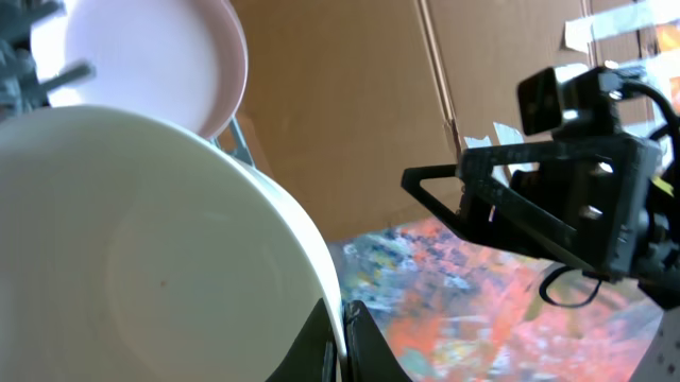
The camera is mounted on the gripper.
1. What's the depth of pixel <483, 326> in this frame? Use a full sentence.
From where the picture was taken, pixel <483, 326> is about 93.1 centimeters away.
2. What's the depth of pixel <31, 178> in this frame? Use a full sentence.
From where the picture was taken, pixel <31, 178> is about 11.0 centimeters away.
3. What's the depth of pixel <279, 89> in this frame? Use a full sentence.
From where the picture was taken, pixel <279, 89> is about 80.5 centimeters away.
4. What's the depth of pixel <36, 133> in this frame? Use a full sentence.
From where the picture was taken, pixel <36, 133> is about 10.2 centimeters away.
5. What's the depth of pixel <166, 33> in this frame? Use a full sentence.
From where the picture was taken, pixel <166, 33> is about 34.0 centimeters away.
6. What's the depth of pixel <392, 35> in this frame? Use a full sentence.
From where the picture was taken, pixel <392, 35> is about 74.5 centimeters away.
